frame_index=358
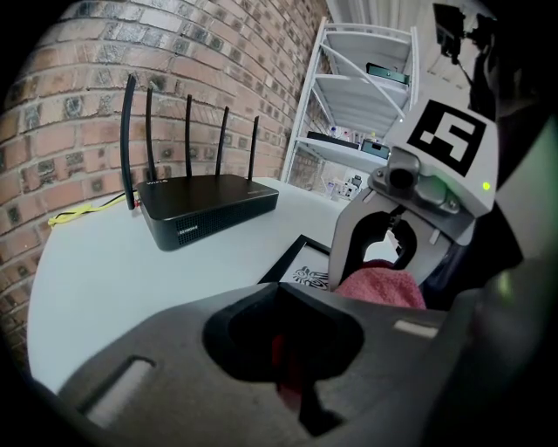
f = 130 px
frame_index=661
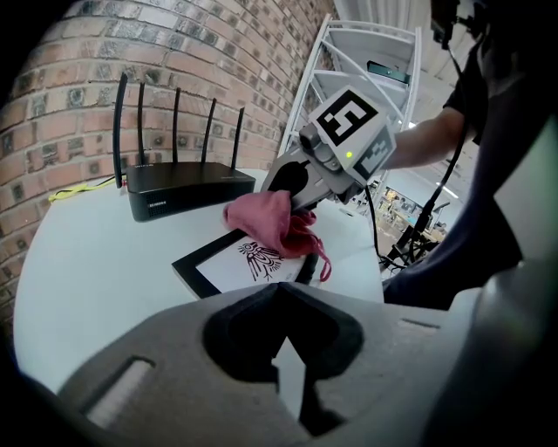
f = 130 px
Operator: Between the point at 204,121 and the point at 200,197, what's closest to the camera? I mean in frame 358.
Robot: The point at 200,197.
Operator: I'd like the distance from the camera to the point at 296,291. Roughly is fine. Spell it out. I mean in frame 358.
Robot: Three inches.
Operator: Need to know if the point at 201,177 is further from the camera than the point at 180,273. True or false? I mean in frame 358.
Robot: True.
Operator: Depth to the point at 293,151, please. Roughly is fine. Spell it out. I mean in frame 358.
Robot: Twenty-nine inches.
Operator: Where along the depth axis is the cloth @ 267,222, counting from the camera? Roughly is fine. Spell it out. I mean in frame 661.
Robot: Six inches.
